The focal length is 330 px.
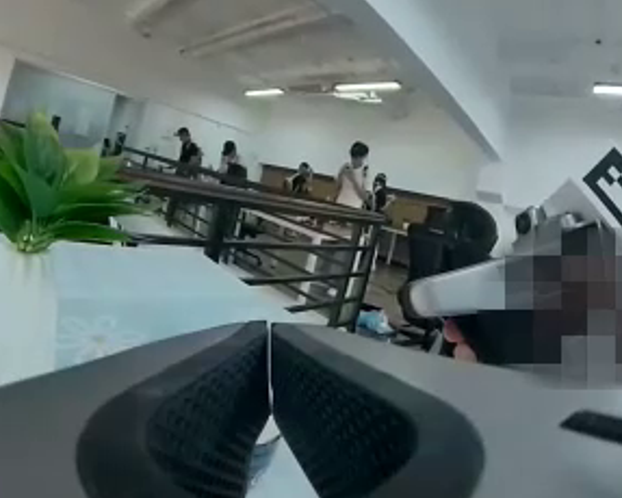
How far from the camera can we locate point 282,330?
0.113 m

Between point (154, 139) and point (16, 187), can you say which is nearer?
point (16, 187)

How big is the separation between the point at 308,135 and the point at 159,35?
10.209 ft

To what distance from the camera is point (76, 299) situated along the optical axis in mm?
539

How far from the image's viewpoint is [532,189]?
14.050 ft

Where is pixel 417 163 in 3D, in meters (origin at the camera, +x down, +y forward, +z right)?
(-1.284, 4.957, 1.693)

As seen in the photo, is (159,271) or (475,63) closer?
(159,271)

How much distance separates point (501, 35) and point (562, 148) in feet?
6.378

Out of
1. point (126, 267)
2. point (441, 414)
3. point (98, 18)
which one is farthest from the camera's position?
point (98, 18)

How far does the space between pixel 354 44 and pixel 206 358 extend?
4742 millimetres

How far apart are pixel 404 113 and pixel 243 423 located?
5.549 m

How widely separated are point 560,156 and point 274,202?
4.641 m

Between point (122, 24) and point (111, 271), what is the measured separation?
5.343 m

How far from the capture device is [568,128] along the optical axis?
3942 mm

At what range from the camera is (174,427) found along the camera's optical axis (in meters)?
0.071

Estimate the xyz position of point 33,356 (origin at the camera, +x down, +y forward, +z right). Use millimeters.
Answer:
(105, 224, -225)

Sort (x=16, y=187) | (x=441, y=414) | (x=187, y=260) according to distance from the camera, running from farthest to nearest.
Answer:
(x=187, y=260), (x=16, y=187), (x=441, y=414)

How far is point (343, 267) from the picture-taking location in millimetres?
2426

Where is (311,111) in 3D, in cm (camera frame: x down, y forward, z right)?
(-233.9, 525.9, 3.6)

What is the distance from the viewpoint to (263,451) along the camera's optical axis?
390mm

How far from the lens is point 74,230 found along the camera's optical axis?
0.210 meters

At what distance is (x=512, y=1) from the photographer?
2.460 m
